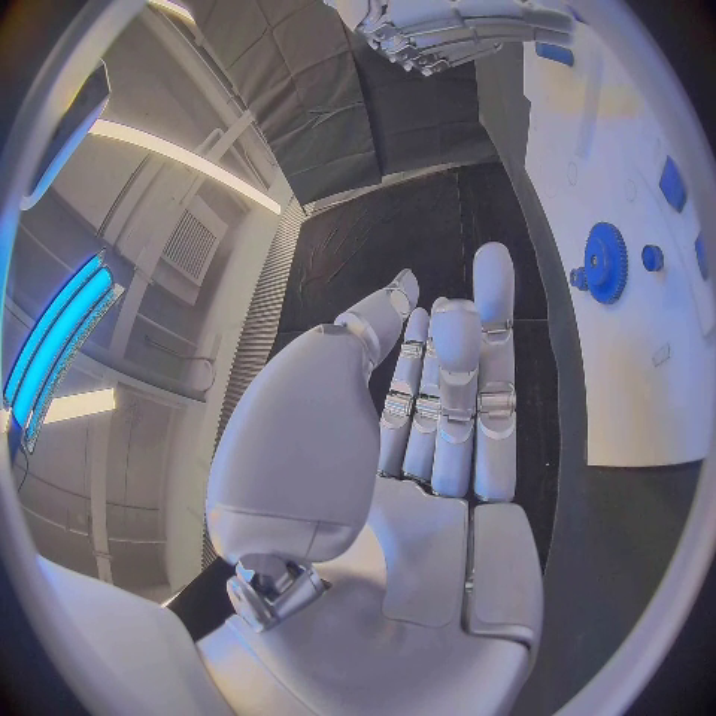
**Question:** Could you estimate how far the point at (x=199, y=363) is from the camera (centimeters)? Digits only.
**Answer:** 160.0

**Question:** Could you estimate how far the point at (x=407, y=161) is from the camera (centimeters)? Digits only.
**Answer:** 97.4

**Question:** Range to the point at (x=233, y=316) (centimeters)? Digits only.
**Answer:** 152.7

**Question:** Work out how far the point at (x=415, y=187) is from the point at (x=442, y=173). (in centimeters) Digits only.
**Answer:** 17.5

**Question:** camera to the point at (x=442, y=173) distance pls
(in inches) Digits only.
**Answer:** 36.9

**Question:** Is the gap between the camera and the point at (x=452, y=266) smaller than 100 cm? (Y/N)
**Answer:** Y

